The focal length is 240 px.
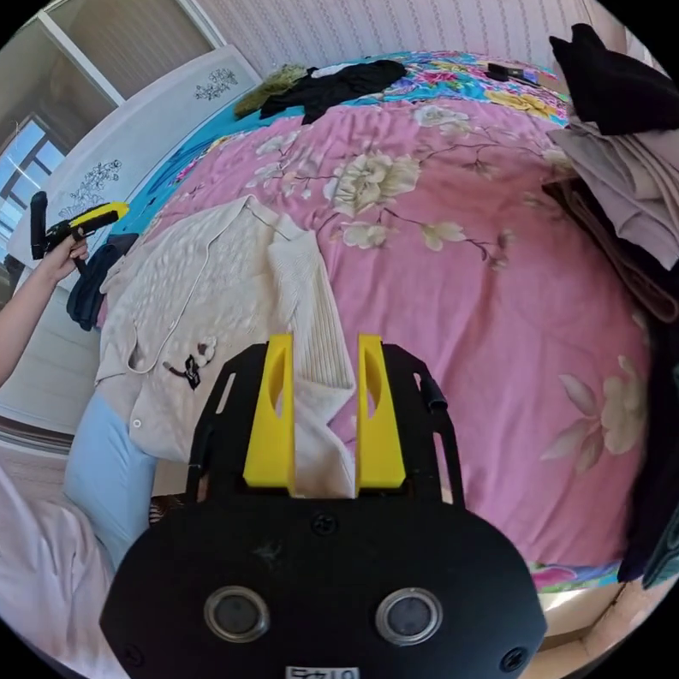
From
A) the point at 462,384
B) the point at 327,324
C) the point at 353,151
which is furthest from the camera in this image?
the point at 353,151

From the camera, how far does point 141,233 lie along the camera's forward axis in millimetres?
669

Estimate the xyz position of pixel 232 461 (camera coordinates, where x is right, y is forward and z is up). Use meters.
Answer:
(-0.031, 0.061, -0.036)

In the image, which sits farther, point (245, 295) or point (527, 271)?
point (245, 295)

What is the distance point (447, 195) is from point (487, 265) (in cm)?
13.9

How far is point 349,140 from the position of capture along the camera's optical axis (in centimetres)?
42.5

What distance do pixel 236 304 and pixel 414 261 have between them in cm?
24.8

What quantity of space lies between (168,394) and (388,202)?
45.7 centimetres

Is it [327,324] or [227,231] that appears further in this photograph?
[227,231]

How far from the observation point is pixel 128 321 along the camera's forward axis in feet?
1.38

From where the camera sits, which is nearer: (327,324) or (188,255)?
(327,324)

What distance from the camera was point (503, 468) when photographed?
169mm

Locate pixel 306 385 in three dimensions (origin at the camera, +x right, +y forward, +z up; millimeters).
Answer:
(-32, 232, -45)

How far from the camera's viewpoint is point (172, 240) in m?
0.45

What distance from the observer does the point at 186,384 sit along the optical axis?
0.31m

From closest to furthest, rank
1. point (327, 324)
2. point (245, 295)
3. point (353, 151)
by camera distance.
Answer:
point (327, 324)
point (245, 295)
point (353, 151)

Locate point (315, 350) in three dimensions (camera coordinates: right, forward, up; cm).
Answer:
(-2.5, 24.9, -1.1)

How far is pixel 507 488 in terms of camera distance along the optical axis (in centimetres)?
16.2

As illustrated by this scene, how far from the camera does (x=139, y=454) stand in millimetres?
371

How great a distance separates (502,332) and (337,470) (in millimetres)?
214

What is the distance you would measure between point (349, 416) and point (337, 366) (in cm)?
5.2

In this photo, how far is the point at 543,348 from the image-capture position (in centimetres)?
19.4

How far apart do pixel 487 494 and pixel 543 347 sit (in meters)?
0.15
